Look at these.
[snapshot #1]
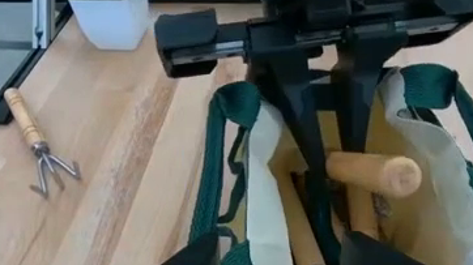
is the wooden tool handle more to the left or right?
right
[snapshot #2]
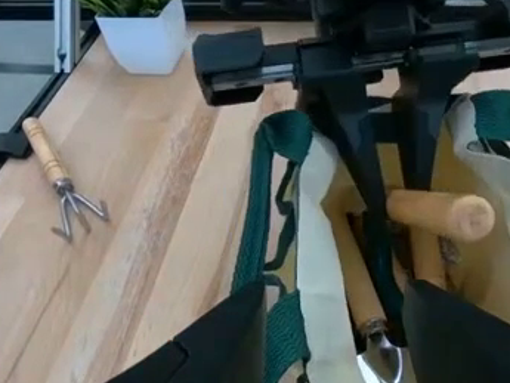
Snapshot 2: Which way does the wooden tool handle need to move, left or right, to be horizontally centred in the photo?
left
